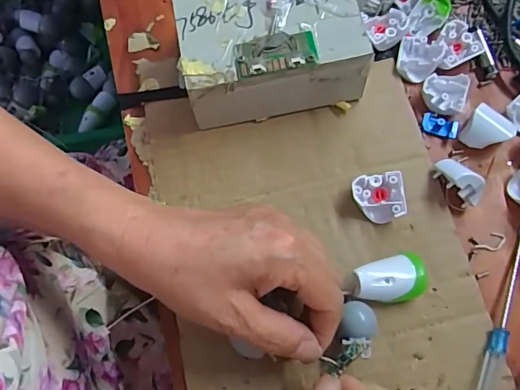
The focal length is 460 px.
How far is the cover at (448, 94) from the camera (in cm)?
34.3
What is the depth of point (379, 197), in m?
0.303
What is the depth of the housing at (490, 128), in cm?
33.2
